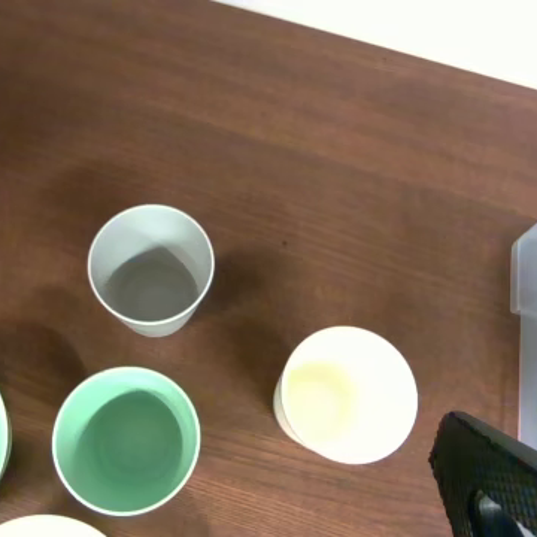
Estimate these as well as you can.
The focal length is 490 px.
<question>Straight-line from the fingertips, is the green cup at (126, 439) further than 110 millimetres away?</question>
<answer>Yes</answer>
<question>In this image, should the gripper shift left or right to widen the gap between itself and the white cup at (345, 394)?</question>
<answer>Left</answer>
